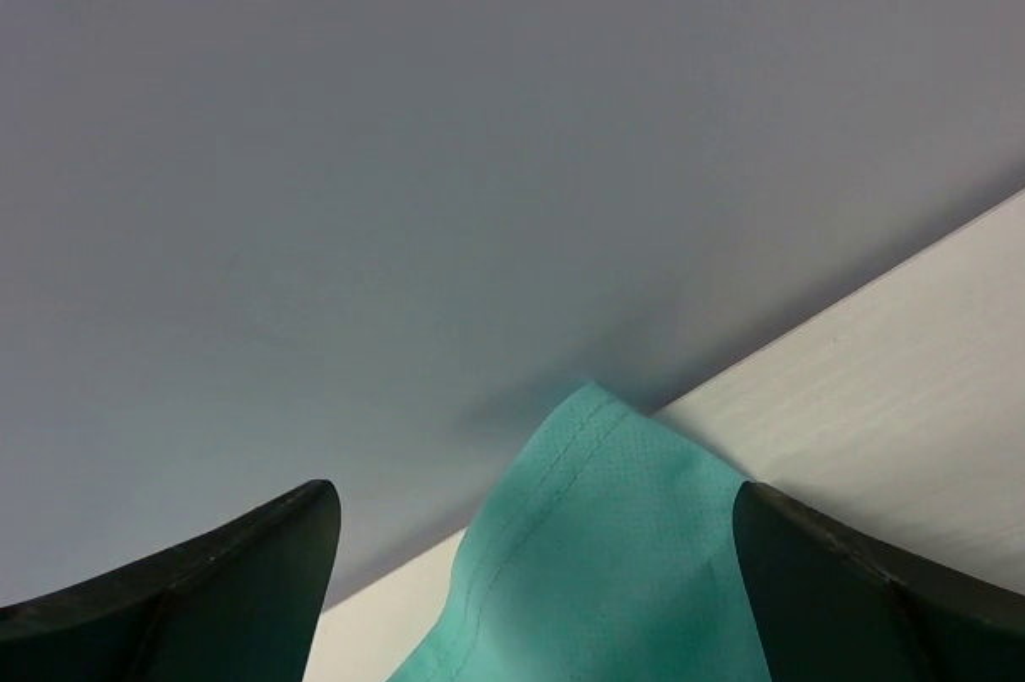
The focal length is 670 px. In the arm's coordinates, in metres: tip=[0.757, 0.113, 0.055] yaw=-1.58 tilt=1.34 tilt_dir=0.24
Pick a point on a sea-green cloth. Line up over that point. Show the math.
Sea-green cloth: pixel (586, 676)
Spot straight below the gripper: (581, 499)
Error right in the picture ≈ -0.007 m
Error up in the picture ≈ -0.040 m
Picture right, in the arm's axes = (cos(yaw), sin(yaw)) = (cos(-1.58), sin(-1.58)) = (-0.009, -1.000)
Picture up, in the arm's axes = (-sin(yaw), cos(yaw)) = (1.000, -0.009)
Move = error right · picture right + error up · picture up = -0.007 · (-0.009, -1.000) + (-0.040) · (1.000, -0.009) = (-0.040, 0.007) m
Goal = tip + move = (0.757, 0.113) + (-0.040, 0.007) = (0.717, 0.120) m
Distance to move = √((-0.040)² + 0.007²) = 0.041 m
Already lined up (within 0.02 m)? 0.041 ≥ 0.02, so no
